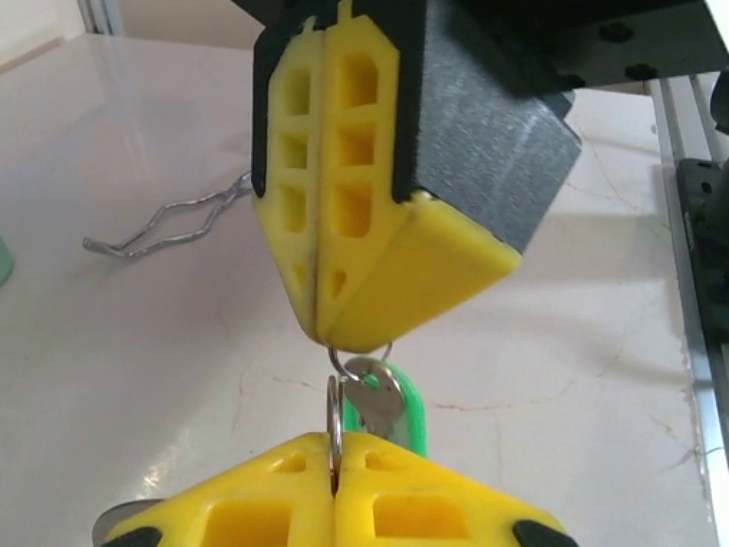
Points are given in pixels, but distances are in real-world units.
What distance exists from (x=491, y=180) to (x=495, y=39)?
0.03 m

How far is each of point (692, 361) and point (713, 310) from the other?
39 mm

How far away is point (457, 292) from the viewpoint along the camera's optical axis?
4.32 inches

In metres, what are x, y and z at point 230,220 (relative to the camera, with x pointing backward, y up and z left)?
(-0.412, 0.039, 0.100)

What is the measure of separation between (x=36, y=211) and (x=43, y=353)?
15.7cm

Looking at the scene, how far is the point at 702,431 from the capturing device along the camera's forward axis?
11.33 inches

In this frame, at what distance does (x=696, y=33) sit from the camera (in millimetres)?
107

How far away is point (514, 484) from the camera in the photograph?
264 mm

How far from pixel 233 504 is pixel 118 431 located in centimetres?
23.9

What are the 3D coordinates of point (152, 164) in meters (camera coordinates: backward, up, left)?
(-0.472, 0.094, 0.182)

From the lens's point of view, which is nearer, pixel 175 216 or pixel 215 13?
pixel 175 216

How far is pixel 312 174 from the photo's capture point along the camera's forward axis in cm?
11.0

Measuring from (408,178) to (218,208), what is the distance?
1.147ft

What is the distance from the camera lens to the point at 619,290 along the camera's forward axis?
0.36 meters

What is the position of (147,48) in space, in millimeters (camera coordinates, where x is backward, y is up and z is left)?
(-686, 285, 275)

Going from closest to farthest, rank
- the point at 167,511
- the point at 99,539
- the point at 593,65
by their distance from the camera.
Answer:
the point at 167,511 < the point at 593,65 < the point at 99,539

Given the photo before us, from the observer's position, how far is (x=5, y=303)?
34.4cm

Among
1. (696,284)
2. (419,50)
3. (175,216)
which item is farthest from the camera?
(175,216)

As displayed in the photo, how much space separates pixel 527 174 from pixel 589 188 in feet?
1.21

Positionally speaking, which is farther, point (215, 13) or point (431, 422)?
point (215, 13)

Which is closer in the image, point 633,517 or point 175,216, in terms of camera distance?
point 633,517

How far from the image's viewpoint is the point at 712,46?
109 mm

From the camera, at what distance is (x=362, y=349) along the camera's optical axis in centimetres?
11.6
